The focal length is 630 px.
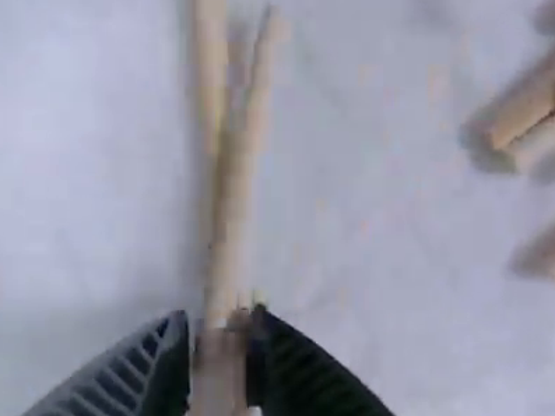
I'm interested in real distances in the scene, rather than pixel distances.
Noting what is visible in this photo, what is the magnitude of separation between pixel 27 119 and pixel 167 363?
0.06 metres

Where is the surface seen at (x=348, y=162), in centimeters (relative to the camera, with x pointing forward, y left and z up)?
(12.1, -1.3, 0.9)

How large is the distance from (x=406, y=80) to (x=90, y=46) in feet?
0.19

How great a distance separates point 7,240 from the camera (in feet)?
0.42

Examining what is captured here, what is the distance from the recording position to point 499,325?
0.13 metres

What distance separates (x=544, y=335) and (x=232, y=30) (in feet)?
0.27

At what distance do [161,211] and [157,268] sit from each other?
0.040ft

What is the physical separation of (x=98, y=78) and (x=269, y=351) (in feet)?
0.20

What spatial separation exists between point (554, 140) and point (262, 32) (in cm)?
5.5

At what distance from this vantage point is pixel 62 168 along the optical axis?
0.12m

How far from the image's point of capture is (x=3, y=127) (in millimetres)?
123

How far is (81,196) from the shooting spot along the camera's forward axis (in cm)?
12.6

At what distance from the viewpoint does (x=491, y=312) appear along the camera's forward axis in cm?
12.6

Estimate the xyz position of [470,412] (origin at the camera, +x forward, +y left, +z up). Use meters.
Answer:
(0.131, -0.039, -0.042)

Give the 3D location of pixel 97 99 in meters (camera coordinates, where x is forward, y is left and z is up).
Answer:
(0.121, 0.035, 0.021)

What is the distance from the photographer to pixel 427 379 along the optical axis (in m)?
0.13

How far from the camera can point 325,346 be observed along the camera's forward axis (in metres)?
0.13

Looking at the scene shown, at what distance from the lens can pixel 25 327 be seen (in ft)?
0.44
